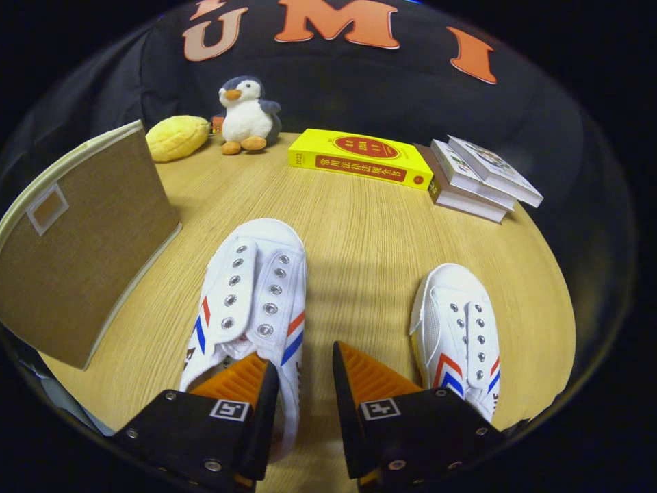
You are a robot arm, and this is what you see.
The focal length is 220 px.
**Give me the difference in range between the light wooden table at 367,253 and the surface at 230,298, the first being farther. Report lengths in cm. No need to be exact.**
12 centimeters

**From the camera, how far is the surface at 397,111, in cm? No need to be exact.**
50 centimeters

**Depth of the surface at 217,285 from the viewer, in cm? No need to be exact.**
14 centimeters

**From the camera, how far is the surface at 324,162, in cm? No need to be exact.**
38 centimeters

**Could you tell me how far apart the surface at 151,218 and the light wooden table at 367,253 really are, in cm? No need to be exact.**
25 centimeters

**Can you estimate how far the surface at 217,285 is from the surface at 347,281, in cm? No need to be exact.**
13 centimeters

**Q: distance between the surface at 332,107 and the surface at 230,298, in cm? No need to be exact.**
65 centimeters

